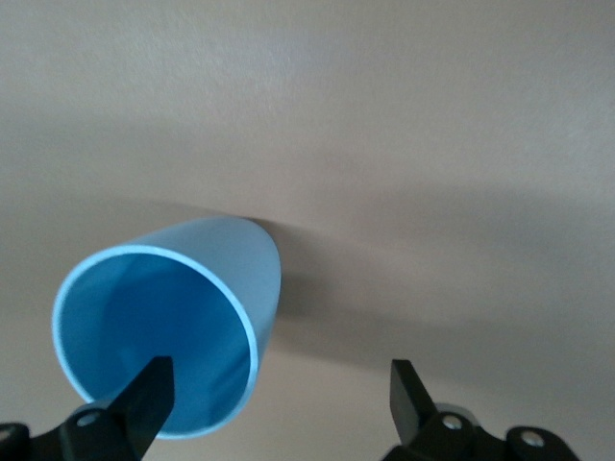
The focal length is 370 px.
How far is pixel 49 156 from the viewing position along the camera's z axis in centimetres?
22.8

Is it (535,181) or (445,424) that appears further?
(535,181)

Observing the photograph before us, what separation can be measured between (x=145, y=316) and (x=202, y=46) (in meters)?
0.15

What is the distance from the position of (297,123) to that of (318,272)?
3.50 inches

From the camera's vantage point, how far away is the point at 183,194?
0.740ft

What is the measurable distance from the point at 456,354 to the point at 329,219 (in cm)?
11.8

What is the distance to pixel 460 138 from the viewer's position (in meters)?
0.20

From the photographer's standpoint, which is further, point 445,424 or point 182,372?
point 182,372

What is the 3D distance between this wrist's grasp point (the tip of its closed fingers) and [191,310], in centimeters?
7.5

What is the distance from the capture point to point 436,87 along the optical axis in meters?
0.20

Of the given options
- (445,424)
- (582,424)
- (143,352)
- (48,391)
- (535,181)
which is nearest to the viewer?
(445,424)

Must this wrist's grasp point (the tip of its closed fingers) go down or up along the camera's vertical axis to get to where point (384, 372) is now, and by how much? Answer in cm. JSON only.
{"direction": "down", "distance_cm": 3.1}

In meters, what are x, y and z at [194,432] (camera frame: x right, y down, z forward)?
(-0.044, 0.077, 0.142)

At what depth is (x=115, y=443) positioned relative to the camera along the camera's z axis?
0.306ft

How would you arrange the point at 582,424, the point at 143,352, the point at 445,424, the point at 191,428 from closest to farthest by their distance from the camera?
the point at 445,424 < the point at 191,428 < the point at 143,352 < the point at 582,424

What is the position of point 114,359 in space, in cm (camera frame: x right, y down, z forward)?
(-8.2, 5.4, 15.6)

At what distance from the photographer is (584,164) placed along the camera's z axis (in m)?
0.20

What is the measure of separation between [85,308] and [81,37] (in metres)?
0.16

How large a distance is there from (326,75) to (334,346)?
16.4 cm

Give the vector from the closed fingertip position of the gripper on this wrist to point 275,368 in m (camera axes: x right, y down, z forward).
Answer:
(-0.012, 0.032, 0.085)

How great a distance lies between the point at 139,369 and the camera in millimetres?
163

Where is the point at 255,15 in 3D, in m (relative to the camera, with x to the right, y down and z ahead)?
(-0.029, -0.115, 0.196)

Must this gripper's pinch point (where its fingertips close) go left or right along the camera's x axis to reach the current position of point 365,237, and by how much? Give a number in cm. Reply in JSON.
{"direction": "right", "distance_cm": 4.4}

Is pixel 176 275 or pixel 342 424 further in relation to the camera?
pixel 342 424

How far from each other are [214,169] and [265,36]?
7.8 cm

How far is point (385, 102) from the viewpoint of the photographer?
20.0cm

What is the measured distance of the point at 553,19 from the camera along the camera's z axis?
182 millimetres
